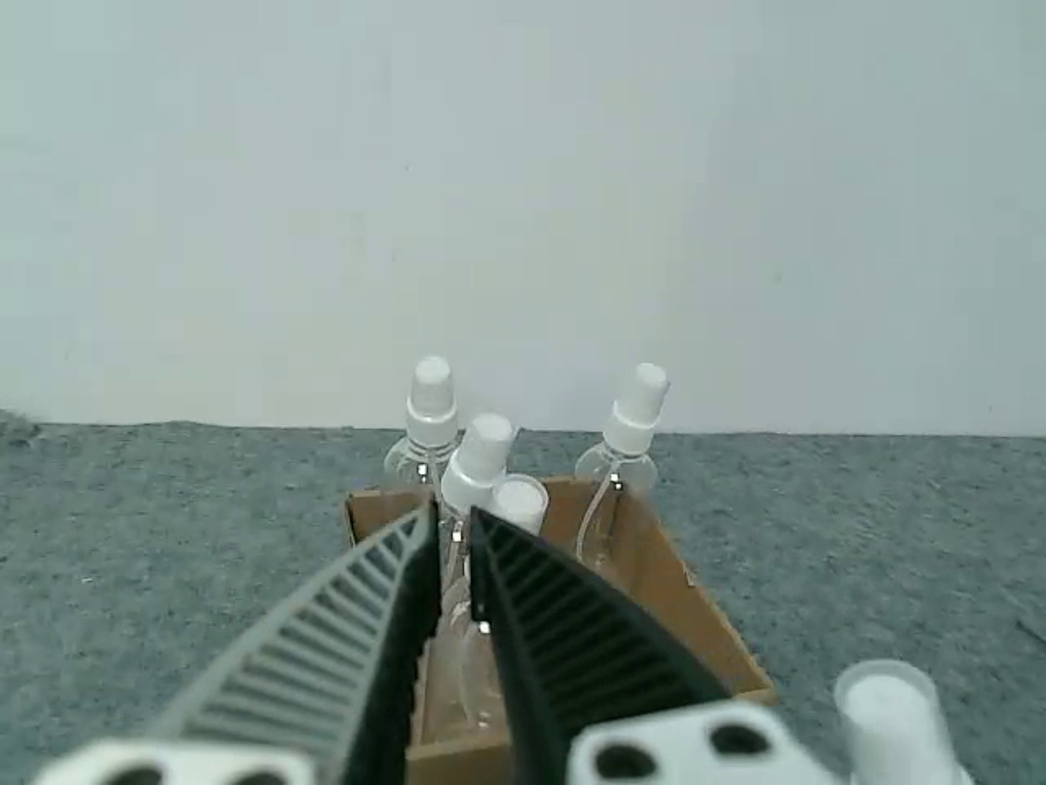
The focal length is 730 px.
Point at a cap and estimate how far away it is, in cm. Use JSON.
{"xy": [630, 426], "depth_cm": 39.6}
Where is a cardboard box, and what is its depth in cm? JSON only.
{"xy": [659, 581], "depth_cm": 40.2}
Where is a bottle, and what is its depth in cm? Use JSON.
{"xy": [618, 465], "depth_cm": 41.6}
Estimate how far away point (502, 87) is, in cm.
46.6
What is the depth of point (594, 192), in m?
0.51
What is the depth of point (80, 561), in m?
0.38
